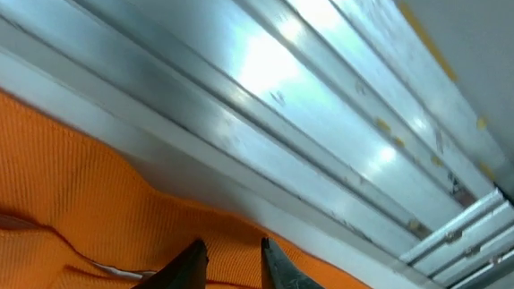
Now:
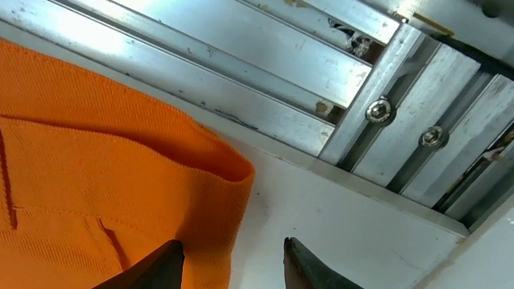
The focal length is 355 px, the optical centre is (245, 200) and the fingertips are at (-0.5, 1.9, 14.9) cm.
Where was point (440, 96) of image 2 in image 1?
[489, 229]
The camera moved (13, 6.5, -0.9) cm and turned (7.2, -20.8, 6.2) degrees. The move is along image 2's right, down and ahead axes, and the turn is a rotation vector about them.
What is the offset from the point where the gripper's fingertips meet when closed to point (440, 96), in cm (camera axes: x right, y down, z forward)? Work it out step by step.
Same point in image 1: (489, 229)
Lens distortion: small
With the camera's turn undone = (489, 229) rotated by (-7.2, 20.8, -6.2) degrees = (772, 250)
Disparity in x = 772 - 440 = 332 px
Pixels from centre = 772 - 245 = 527 px
Depth = (focal length * move right - pixels from centre * move ahead) / disparity = (355 * 13 - 527 * (-0.9)) / 332 = (4615 - (-474.3)) / 332 = 5089.3 / 332 = 15.3 cm
Right of the camera = (x - centre x) * depth / focal length = (440 - 245) * 15.3 / 355 = 8.4 cm
Down from the camera = (y - centre y) * depth / focal length = (96 - 200) * 15.3 / 355 = -4.5 cm
From the fingertips = (right, down, depth) - fingertips = (8.4, -4.5, 15.3) - (-0.5, 1.9, 14.9) = (8.9, -6.4, 0.4) cm
Between the fingers? no
